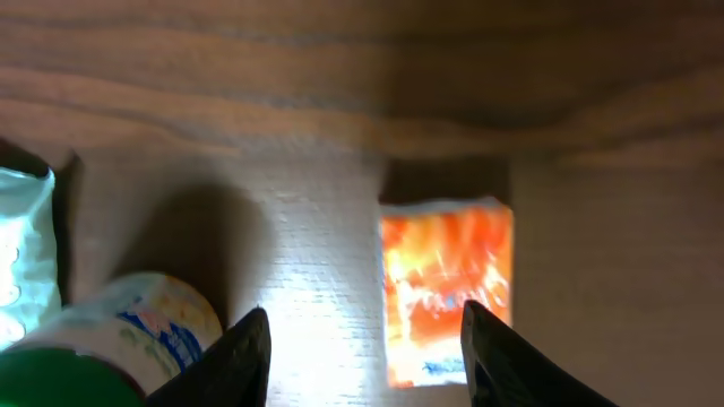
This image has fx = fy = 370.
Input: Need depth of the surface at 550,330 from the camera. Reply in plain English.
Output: The camera is 17 centimetres from the surface at 550,330.
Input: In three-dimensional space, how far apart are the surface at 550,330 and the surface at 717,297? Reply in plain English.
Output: approx 8 centimetres
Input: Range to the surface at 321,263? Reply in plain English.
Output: Estimated at 17 centimetres.
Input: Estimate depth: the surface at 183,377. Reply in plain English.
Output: Roughly 6 centimetres.
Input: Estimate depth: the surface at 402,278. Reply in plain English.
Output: The surface at 402,278 sits about 14 centimetres away.
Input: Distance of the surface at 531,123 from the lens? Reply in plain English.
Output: It's about 15 centimetres away.
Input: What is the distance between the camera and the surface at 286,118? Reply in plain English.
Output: It's roughly 16 centimetres from the lens.
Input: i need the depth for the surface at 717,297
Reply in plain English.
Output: 17 centimetres from the camera.
